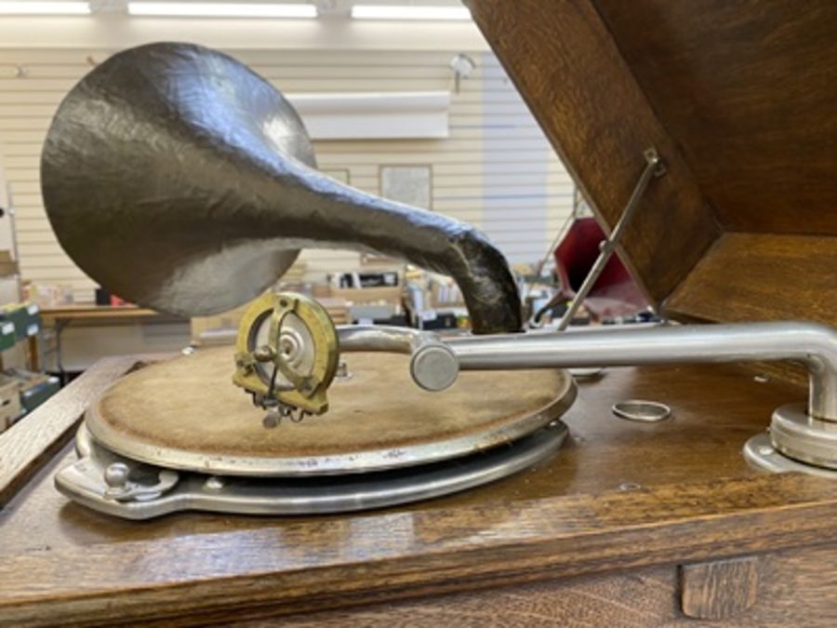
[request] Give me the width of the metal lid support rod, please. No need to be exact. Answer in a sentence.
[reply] The metal lid support rod has a width of 0.01 m.
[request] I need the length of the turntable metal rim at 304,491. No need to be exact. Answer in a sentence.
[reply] Physically, the turntable metal rim at 304,491 is about 0.28 m in length.
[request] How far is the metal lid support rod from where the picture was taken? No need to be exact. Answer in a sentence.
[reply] From the viewpoint of this photo, the metal lid support rod is 0.81 m away.
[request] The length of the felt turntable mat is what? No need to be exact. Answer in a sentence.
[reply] At its longest, the felt turntable mat measures roughly 0.31 m.
